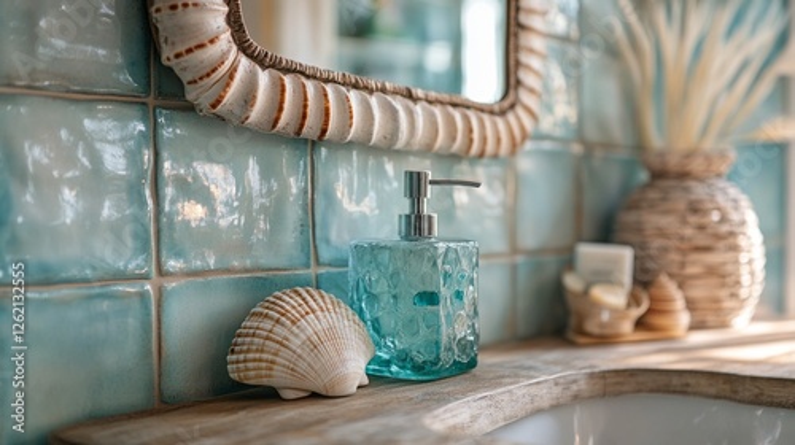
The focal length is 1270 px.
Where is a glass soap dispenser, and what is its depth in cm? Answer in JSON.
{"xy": [418, 293], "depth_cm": 103.9}
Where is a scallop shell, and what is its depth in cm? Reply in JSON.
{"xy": [301, 345], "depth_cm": 96.6}
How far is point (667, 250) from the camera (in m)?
1.33
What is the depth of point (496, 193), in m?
1.26
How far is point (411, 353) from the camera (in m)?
1.04
